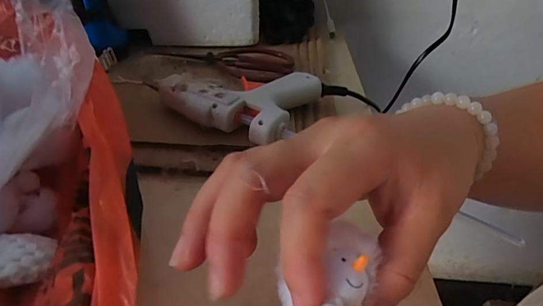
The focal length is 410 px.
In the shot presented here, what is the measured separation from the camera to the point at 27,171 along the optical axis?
255 millimetres

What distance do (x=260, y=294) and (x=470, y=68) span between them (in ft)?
1.831

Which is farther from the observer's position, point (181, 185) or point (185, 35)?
point (185, 35)

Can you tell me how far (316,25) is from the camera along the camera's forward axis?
0.551 metres

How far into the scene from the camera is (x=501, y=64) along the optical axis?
630mm

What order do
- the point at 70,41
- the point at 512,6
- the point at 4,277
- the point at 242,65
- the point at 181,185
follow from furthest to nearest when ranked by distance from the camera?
the point at 512,6
the point at 242,65
the point at 181,185
the point at 70,41
the point at 4,277

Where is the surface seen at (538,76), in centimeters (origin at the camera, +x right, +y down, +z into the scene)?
(42.1, -12.0, 64.1)

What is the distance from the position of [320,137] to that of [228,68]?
0.854ft

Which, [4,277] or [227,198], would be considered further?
[4,277]

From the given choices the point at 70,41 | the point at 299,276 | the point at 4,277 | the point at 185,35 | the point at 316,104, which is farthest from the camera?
the point at 185,35

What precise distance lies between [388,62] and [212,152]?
15.40 inches

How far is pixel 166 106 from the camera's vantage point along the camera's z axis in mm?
335

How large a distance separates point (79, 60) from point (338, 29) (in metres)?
0.390

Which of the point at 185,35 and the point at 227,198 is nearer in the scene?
the point at 227,198

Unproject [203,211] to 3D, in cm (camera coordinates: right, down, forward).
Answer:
(-2.7, 2.4, 16.3)

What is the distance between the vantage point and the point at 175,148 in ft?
1.021

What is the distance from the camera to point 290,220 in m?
0.141

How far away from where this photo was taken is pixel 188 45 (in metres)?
0.475

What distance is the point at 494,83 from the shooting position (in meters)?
0.648

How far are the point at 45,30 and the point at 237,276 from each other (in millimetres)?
189

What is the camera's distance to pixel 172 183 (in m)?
0.293

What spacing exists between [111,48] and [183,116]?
14.5cm

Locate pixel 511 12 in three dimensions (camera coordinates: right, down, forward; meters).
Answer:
(0.344, -0.201, 0.583)
